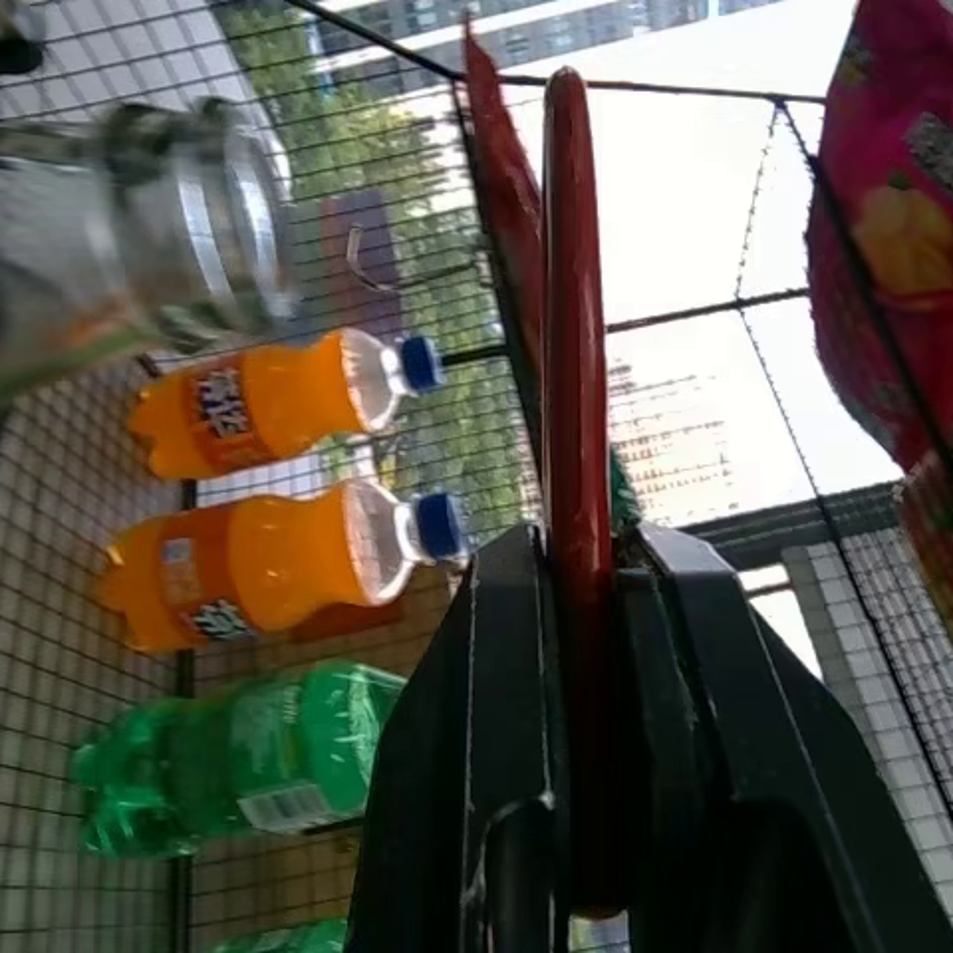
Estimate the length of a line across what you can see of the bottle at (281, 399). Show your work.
True size ~ 15.3 cm
Edges: (143, 439), (437, 355)
Size in pixels = sqrt((437 - 143)**2 + (439 - 355)**2) = 306 px
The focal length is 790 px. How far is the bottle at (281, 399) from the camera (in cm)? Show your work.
Distance from the camera = focal length * true size / size in pixels = 790 * 15.3 / 306 = 39.5 cm
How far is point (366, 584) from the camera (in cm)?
33.4
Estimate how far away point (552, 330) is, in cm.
8.1
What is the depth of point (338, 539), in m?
0.33
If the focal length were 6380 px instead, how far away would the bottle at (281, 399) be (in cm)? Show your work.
Distance from the camera = focal length * true size / size in pixels = 6380 * 15.3 / 306 = 319.0 cm
